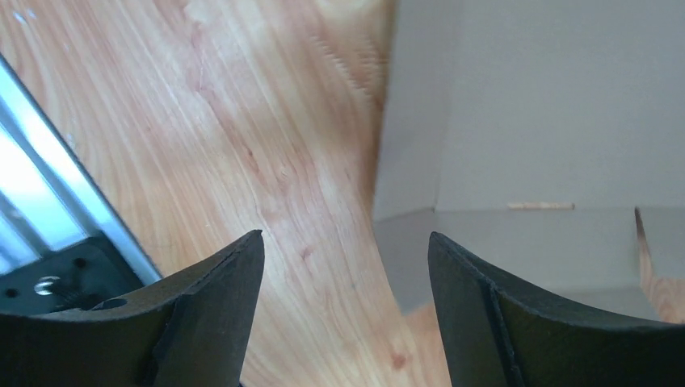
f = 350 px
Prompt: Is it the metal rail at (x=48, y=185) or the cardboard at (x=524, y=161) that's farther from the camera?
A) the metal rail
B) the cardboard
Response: B) the cardboard

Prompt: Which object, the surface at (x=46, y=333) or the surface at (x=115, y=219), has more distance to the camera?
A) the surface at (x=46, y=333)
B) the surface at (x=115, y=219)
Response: B) the surface at (x=115, y=219)

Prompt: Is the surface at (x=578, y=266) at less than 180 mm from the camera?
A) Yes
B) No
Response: B) No

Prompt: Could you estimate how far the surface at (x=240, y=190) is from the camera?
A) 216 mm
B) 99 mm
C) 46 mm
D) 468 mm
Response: A) 216 mm

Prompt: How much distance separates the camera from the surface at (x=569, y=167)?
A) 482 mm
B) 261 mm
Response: B) 261 mm

